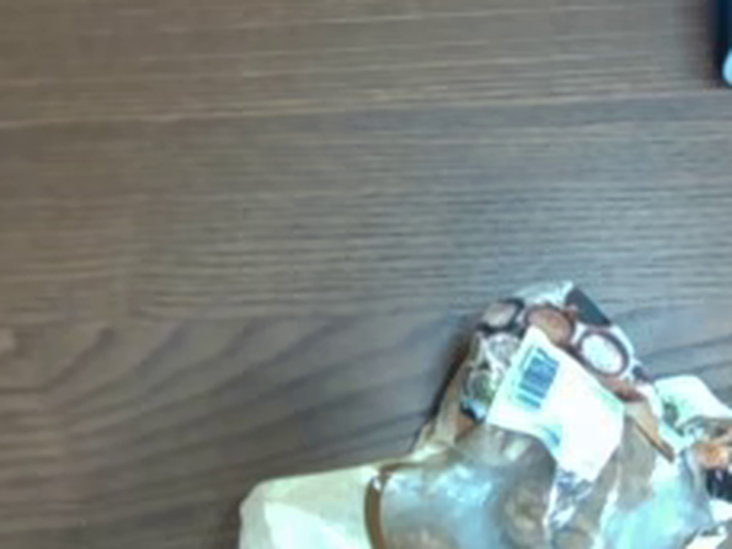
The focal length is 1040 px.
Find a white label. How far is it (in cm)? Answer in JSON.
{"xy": [551, 403], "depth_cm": 38.4}
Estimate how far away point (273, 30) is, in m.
0.461
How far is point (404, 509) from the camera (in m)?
0.380
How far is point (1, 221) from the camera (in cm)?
43.9
